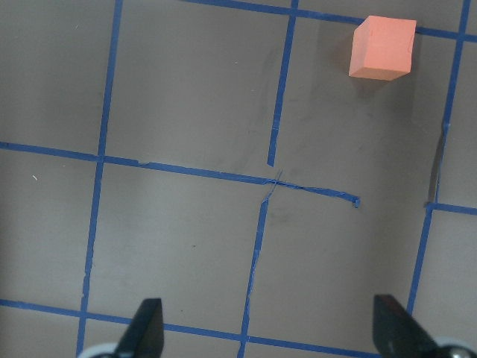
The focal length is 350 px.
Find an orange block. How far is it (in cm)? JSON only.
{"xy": [383, 40], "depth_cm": 42.0}
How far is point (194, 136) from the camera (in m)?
0.493
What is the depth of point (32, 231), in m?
0.510
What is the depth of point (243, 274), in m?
0.510
